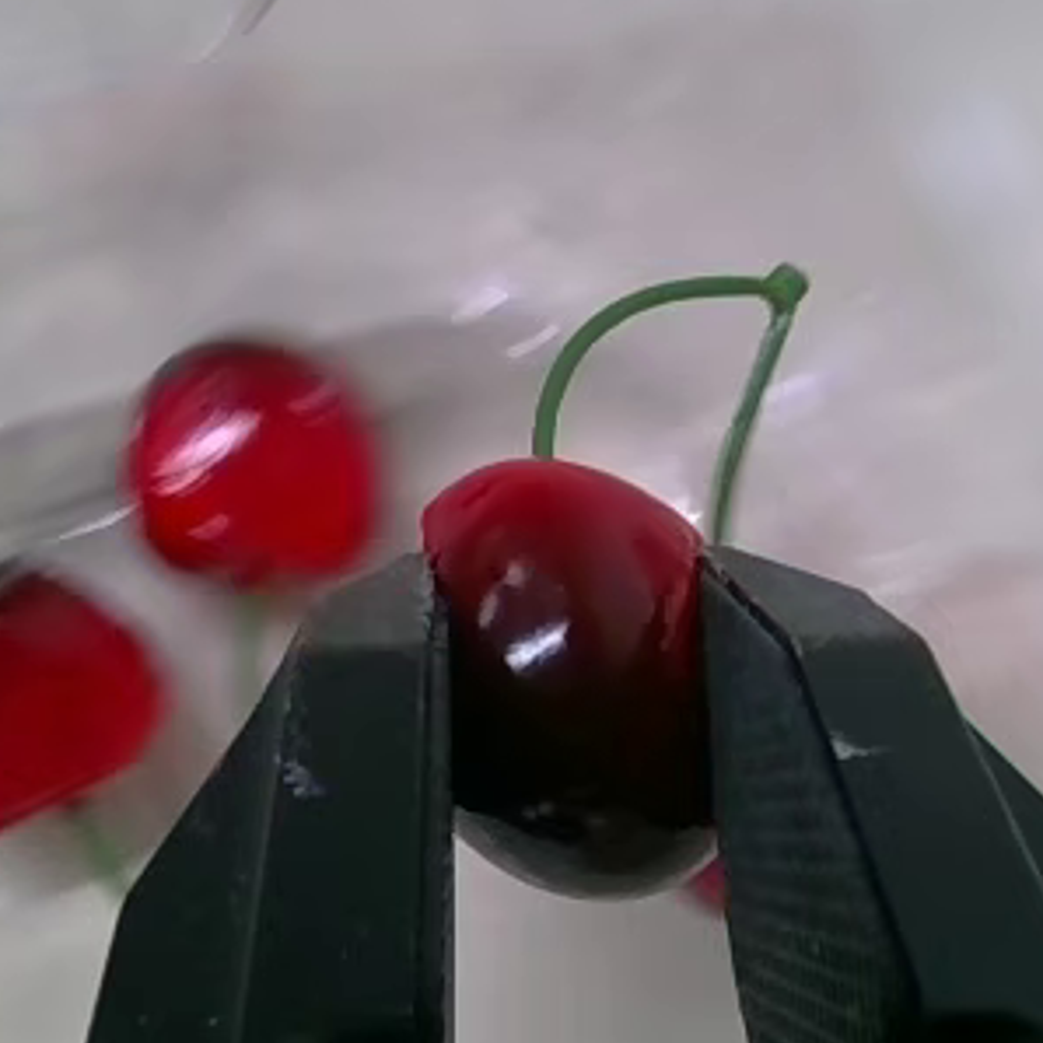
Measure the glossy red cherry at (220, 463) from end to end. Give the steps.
True size ~ 3.0 cm
Endpoints: (127, 463), (376, 463)
Size in pixels = 376 - 127 = 249 px
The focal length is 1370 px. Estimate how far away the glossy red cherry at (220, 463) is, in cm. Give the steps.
Distance = focal length * true size / size in pixels = 1370 * 3.0 / 249 = 16.5 cm
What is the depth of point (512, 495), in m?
0.098
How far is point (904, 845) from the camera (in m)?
0.064
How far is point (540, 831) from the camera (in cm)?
9.1
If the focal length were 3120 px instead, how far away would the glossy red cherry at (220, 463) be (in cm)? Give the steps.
Distance = focal length * true size / size in pixels = 3120 * 3.0 / 249 = 37.6 cm
